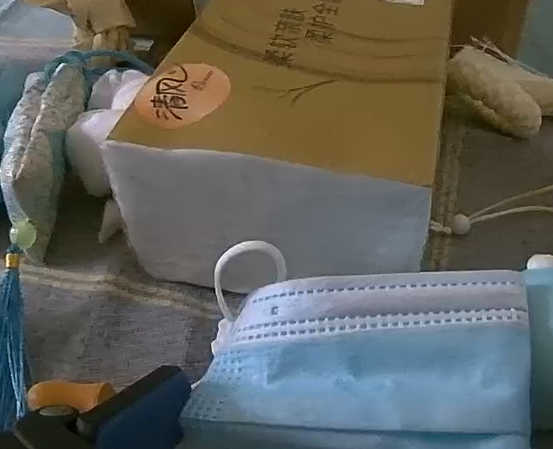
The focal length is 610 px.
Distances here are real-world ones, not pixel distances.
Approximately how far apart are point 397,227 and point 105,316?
103mm

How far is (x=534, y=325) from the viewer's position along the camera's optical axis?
142 millimetres

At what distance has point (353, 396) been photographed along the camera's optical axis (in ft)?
0.446

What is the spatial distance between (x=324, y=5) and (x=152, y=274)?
0.381 ft

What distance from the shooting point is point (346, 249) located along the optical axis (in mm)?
181

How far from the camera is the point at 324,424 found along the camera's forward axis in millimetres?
135

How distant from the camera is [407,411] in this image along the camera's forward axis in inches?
5.19

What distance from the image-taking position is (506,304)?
13.6cm

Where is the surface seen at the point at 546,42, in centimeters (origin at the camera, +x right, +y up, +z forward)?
(14.6, 10.2, 31.0)

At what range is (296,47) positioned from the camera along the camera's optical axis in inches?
7.93

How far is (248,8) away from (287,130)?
0.078 meters

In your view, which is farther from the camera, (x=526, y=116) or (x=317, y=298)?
(x=526, y=116)

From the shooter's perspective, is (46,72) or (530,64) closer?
(46,72)

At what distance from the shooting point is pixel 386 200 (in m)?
0.165

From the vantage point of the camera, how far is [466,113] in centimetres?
26.6

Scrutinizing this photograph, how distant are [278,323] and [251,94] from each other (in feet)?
0.244

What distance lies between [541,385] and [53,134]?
0.181 metres

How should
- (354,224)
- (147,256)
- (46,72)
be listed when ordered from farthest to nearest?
(46,72), (147,256), (354,224)

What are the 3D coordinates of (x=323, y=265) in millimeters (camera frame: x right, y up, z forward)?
(14, -12, 188)

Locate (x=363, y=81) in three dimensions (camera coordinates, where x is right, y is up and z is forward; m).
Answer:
(0.026, 0.044, 0.187)

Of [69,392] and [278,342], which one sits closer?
[278,342]

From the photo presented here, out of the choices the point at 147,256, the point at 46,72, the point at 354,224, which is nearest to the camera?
the point at 354,224

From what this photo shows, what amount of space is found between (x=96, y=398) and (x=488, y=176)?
0.553ft
